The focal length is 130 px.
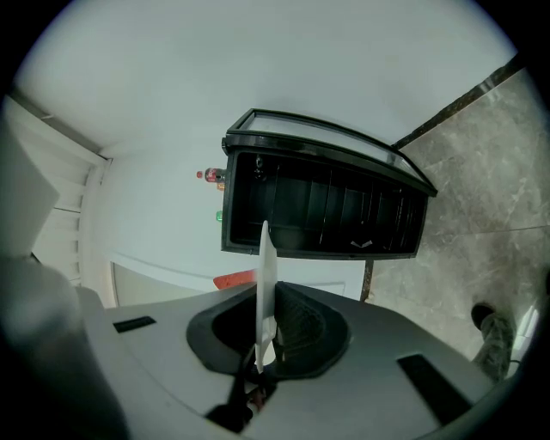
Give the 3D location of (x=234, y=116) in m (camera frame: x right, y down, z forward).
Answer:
(-0.227, -0.579, 0.605)

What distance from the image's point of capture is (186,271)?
764 millimetres

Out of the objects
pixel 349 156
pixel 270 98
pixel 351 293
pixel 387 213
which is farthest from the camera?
pixel 351 293

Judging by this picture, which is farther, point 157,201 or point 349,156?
point 157,201

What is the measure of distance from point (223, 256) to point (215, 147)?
691mm

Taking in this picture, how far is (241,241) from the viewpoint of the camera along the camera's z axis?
1.547 ft

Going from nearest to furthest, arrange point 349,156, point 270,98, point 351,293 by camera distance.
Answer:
1. point 349,156
2. point 270,98
3. point 351,293

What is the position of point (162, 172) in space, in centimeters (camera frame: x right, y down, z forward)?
(-77.7, -32.5, 71.2)

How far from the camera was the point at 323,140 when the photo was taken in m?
0.624

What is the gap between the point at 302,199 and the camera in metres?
0.751

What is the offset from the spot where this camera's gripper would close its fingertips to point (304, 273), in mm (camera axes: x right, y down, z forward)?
(212, 320, 726)

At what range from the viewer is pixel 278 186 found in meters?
0.736

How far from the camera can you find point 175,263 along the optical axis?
0.757 meters

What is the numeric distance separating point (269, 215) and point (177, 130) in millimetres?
820

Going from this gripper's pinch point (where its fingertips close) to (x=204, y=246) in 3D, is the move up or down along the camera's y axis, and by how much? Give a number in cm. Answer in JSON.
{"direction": "down", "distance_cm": 12.3}

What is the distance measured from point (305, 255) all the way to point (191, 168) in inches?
32.95

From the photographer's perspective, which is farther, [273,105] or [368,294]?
[368,294]

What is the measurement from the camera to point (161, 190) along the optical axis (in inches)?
28.52

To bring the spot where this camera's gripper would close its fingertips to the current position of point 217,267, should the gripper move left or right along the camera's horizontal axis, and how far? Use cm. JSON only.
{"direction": "left", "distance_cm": 36.4}

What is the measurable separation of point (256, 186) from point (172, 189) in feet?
1.906

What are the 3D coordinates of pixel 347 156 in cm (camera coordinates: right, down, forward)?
(24.6, -20.9, 37.9)

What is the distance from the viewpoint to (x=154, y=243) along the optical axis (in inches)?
29.17

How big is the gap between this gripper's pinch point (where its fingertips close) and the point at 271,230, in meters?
0.605

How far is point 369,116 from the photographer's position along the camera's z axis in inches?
20.28

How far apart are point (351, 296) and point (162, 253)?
1.458 meters

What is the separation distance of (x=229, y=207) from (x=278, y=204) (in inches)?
14.36

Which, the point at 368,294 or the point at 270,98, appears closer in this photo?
the point at 270,98
